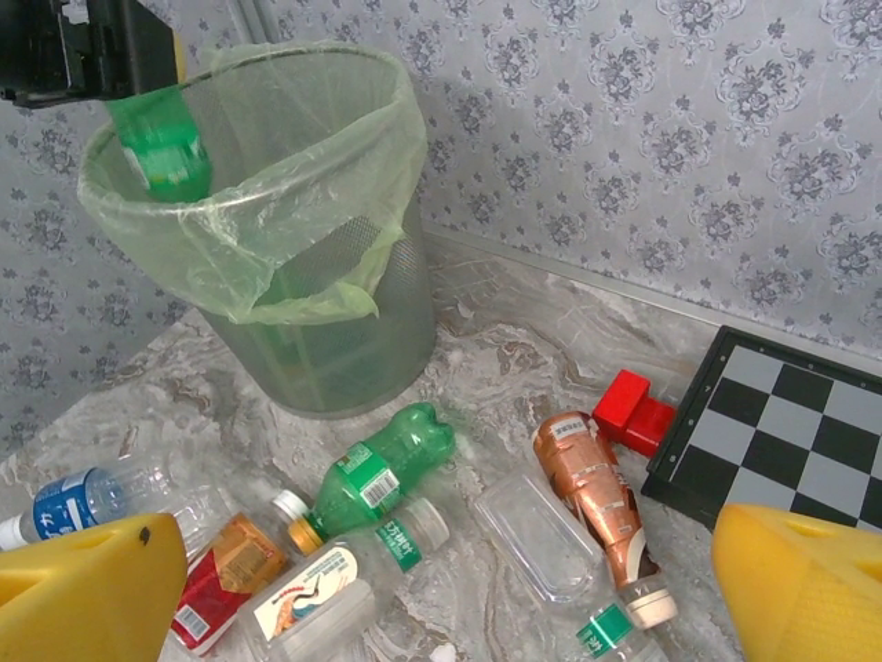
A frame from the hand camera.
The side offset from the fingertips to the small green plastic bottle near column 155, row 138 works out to 22 cm to the left.
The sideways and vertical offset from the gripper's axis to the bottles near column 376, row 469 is 5 cm to the left and 22 cm down.
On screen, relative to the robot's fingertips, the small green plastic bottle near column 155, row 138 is higher.
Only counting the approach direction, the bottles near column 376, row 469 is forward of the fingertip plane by 29 cm.
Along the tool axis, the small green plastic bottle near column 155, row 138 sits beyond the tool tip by 36 cm.
